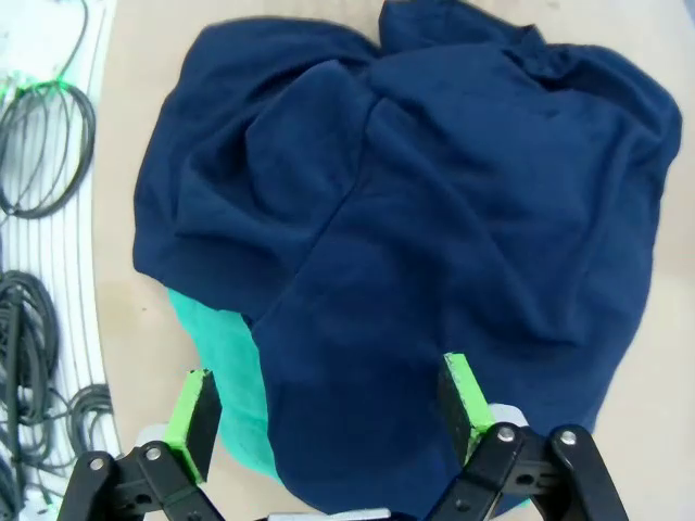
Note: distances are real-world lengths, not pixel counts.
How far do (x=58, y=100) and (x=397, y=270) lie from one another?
597 mm

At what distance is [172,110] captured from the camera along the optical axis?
25.9cm

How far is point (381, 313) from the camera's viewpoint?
156 mm

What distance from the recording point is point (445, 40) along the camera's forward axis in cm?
22.7

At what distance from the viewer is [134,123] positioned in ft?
0.933

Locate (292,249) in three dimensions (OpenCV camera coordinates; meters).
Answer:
(-0.023, -0.009, 0.168)

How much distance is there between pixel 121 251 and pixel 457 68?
0.907 feet

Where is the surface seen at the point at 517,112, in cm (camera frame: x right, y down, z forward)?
(7.8, -7.3, 16.1)

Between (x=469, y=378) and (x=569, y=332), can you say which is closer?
(x=469, y=378)

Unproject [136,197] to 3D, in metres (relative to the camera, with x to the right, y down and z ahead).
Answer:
(-0.164, -0.057, 0.274)

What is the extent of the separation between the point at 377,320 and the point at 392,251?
0.028m

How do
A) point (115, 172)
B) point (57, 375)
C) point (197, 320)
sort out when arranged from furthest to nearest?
point (57, 375)
point (115, 172)
point (197, 320)

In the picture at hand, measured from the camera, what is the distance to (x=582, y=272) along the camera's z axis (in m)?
0.149

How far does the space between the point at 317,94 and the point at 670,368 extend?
33.0 cm

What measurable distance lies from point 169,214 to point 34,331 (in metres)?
0.405

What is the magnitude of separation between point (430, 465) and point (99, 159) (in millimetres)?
338

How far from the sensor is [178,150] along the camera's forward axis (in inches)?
9.72

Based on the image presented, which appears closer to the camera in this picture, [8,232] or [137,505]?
[137,505]

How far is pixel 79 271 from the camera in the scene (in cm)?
44.5

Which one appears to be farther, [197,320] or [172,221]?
[172,221]

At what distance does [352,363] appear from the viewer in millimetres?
156

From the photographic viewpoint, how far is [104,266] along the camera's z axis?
287 mm

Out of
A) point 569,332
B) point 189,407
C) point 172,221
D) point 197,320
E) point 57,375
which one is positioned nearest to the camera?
point 189,407
